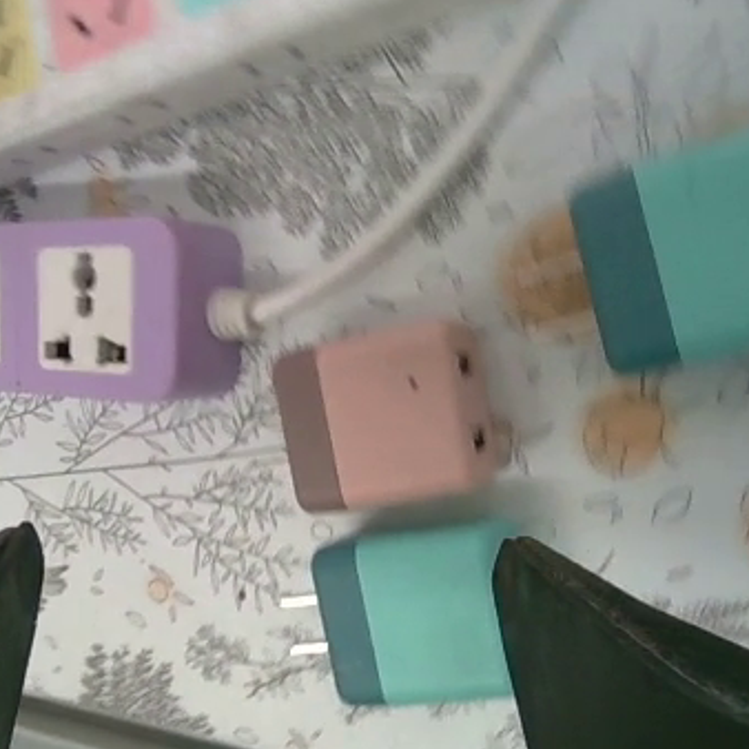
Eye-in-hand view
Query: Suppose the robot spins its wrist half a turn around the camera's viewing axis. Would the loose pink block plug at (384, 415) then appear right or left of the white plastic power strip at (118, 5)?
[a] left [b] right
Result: a
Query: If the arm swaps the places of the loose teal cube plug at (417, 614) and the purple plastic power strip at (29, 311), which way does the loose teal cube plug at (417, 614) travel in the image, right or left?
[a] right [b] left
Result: b
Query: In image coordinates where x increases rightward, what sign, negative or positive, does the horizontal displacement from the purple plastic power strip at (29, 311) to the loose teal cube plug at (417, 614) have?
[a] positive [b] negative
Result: a
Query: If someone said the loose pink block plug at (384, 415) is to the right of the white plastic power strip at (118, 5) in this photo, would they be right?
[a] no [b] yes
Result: b
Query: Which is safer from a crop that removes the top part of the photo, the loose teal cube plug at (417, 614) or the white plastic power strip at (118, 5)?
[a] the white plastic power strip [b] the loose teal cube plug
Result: b
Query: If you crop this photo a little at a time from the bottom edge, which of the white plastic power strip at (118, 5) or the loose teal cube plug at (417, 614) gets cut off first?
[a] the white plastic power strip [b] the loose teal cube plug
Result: b
